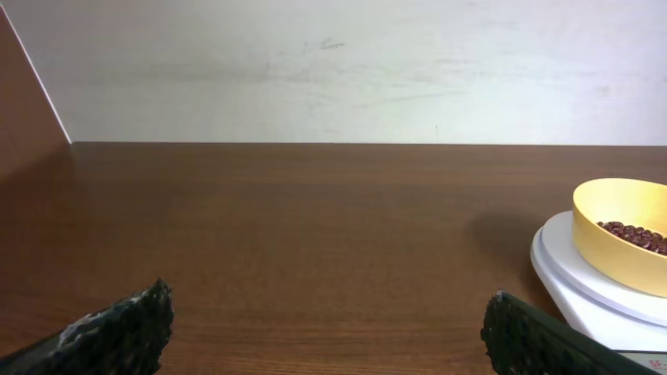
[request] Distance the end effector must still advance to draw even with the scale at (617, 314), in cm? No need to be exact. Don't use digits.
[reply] Twelve centimetres.
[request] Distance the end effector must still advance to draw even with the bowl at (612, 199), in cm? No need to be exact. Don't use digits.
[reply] Twenty-two centimetres.
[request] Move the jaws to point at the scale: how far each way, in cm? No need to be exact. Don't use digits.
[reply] Twenty-two centimetres to the right, then thirteen centimetres down.
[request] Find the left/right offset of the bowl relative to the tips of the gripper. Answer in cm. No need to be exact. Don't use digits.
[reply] Twenty-seven centimetres to the right.
